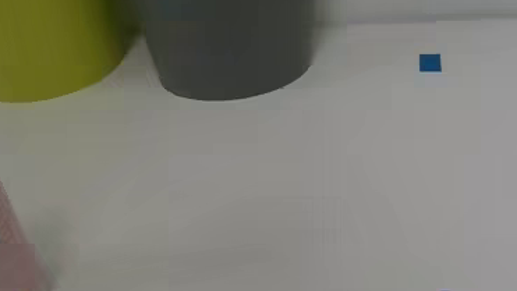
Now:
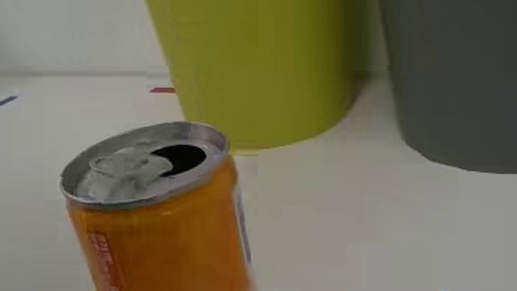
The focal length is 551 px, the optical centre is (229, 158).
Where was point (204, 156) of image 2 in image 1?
out of view
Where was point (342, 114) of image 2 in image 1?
[114, 64]
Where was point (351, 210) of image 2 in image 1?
[112, 139]
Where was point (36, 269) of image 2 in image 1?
out of view
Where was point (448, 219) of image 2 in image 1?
[179, 136]
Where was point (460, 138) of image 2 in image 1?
[191, 75]
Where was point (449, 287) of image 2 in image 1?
[170, 182]
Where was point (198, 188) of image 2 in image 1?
out of view
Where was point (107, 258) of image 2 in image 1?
out of view
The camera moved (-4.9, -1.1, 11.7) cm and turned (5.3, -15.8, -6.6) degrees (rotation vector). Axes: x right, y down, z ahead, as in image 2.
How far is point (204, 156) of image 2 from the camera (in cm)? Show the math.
In image 1: out of view, so can't triangulate
Depth ≈ 15.9 cm
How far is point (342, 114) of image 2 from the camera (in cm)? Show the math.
In image 1: (114, 64)
Lens distortion: small
With the camera's turn undone = (114, 64) rotated by (-5.3, 15.8, 6.6) degrees = (276, 114)
Parallax in x = 276 − 342 = -66 px
Pixels from centre = 276 − 229 = 47 px
Depth = (focal length × move right − pixels from centre × move ahead) / parallax = (551 × (-4.9) − 47 × 11.7) / (-66) = (-2699.9 − 549.9) / (-66) = -3249.8 / (-66) = 49.2 cm
